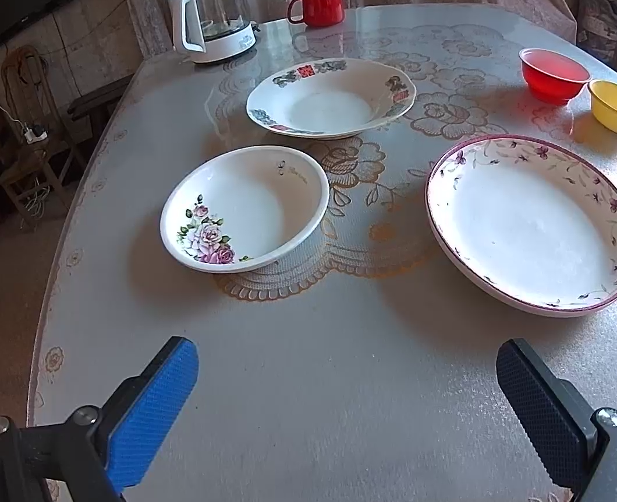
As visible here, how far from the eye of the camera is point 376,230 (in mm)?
295

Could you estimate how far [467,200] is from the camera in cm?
29.1

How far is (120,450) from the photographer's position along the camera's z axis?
66mm

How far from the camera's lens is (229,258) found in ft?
0.951

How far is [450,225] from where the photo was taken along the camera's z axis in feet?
0.894

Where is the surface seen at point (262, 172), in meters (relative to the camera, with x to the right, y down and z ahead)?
(-0.046, -0.078, 0.349)

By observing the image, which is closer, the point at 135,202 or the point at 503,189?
the point at 503,189

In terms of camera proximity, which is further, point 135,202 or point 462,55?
point 462,55

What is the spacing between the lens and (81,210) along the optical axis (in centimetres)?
38.5

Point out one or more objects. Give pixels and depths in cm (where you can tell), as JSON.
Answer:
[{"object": "red bowl", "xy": [553, 74]}, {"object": "large purple-rimmed plate", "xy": [533, 223], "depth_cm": 26.6}, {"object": "rose-printed white bowl", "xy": [245, 209], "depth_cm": 32.8}, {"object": "table", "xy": [350, 410], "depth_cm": 21.0}, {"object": "glass kettle", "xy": [213, 19]}, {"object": "red mug", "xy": [318, 4], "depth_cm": 61.4}]

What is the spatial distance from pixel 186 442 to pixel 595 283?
328 mm

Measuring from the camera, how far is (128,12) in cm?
142.7

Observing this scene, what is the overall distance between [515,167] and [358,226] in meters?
0.177

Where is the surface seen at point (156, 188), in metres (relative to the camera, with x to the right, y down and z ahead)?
(-0.176, -0.069, 0.381)

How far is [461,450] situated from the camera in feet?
0.590

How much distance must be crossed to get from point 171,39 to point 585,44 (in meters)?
2.765

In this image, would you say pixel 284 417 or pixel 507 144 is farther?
pixel 507 144

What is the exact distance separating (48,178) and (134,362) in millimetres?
1903
